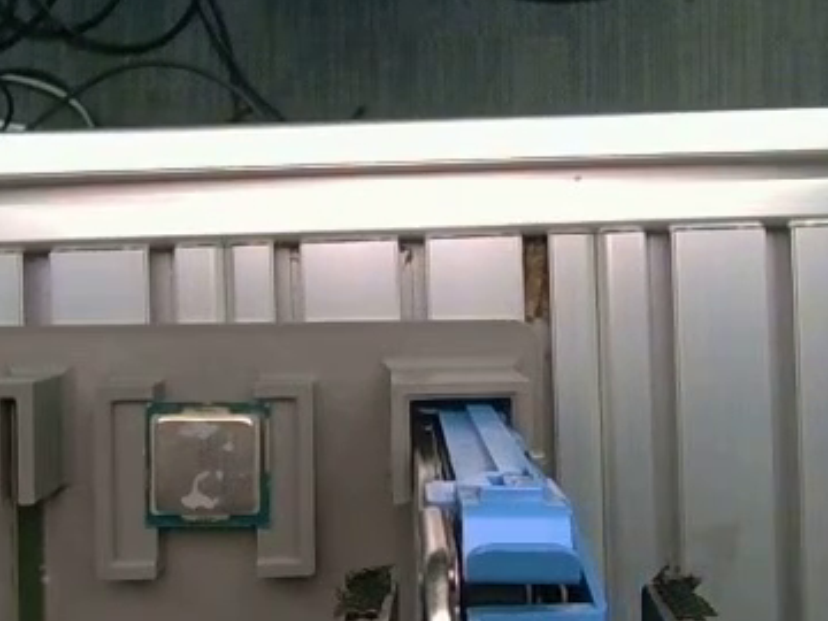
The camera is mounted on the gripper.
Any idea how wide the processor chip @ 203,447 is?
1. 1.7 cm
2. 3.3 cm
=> 2
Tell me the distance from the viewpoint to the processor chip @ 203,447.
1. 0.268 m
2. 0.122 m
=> 1
